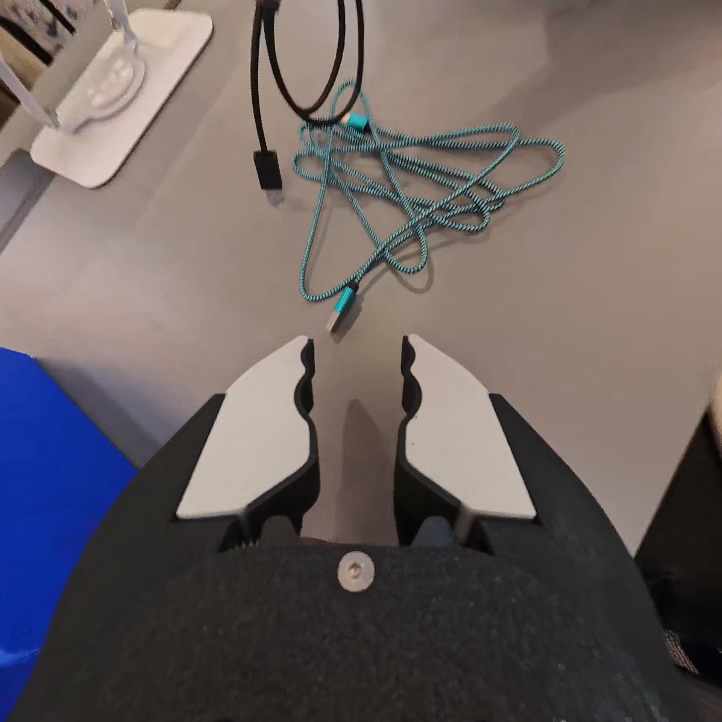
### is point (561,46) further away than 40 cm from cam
nope

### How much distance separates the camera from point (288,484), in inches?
approximately 2.6 in

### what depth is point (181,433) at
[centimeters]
approximately 7.9 cm

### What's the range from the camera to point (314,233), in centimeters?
approximately 21.9 cm

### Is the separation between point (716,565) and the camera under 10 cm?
nope

